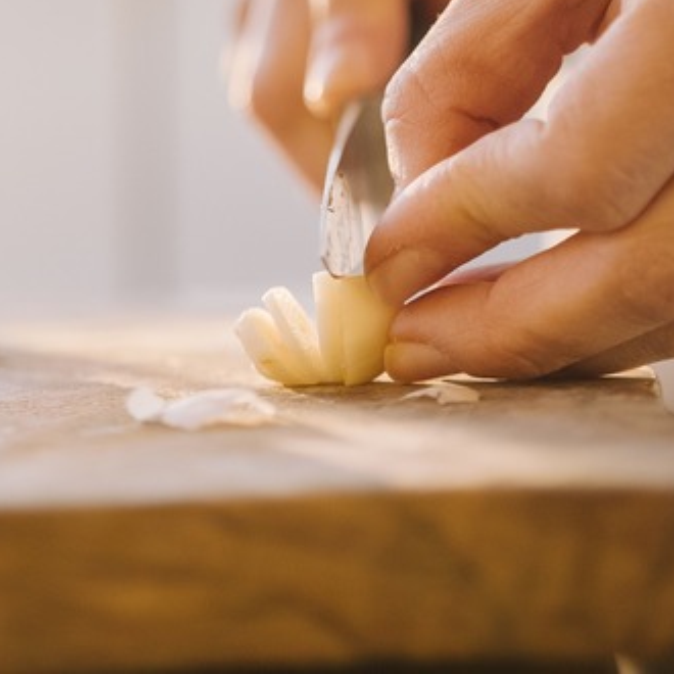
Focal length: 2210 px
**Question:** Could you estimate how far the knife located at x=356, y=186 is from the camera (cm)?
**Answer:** 38.7 cm.

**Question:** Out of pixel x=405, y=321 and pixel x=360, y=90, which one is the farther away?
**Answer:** I think pixel x=360, y=90.

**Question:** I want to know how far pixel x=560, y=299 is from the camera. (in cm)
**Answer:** Around 32.1 cm.

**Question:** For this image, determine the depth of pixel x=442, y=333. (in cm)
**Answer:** It's about 33.6 cm away.

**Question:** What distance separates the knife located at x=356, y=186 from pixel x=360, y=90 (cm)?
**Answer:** Straight line: 3.0 cm.

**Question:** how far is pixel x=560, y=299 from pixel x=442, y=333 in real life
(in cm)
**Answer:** About 2.3 cm, straight-line.

